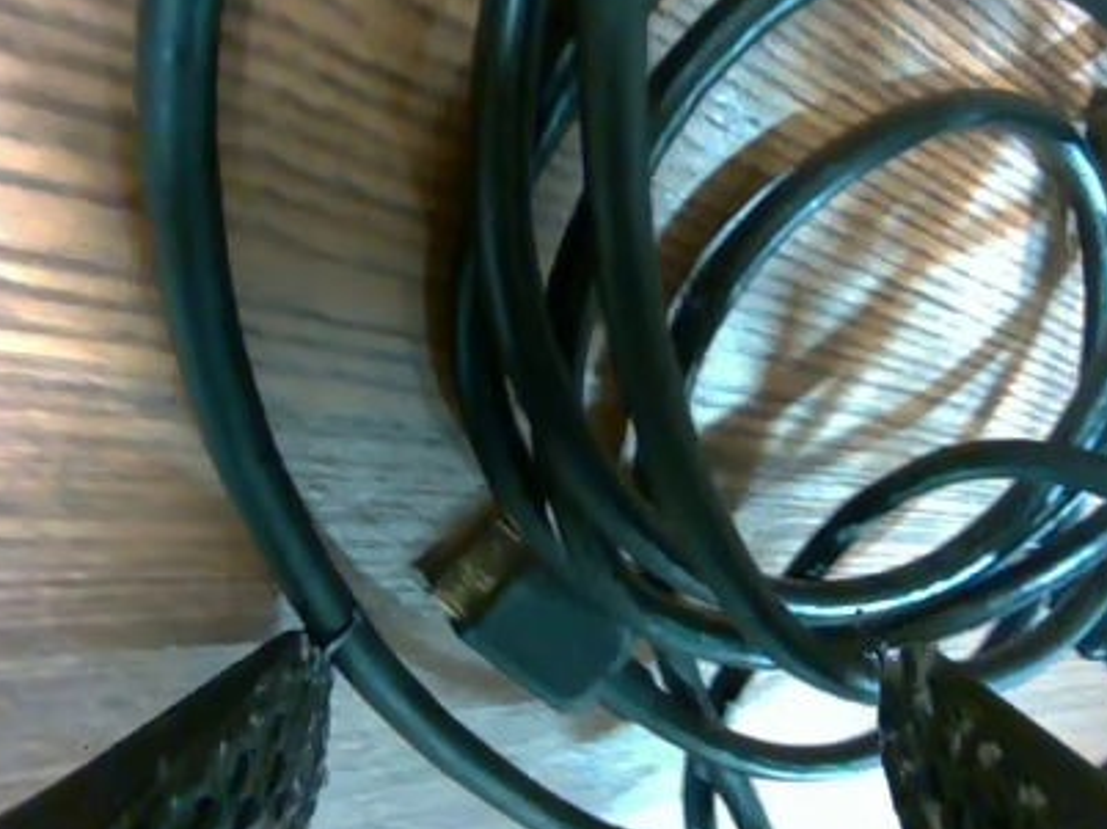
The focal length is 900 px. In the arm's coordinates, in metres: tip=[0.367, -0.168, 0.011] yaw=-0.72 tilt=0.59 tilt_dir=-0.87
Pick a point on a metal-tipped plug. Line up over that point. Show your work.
Metal-tipped plug: pixel (516, 610)
Spot straight below the gripper: (539, 594)
Offset right in the picture ≈ -0.003 m
Offset up in the picture ≈ -0.003 m
Picture right, in the arm's axes = (cos(yaw), sin(yaw)) = (cos(-0.72), sin(-0.72)) = (0.752, -0.659)
Picture up, in the arm's axes = (-sin(yaw), cos(yaw)) = (0.659, 0.752)
Move = offset right × picture right + offset up × picture up = -0.003 × (0.752, -0.659) + (-0.003) × (0.659, 0.752) = (-0.004, 0.000) m
Target = tip + move = (0.367, -0.168) + (-0.004, 0.000) = (0.363, -0.168) m
Length of the move = √((-0.004)² + 0.000²) = 0.004 m
Lined up before moving (within 0.02 m)? 0.004 < 0.02, so yes
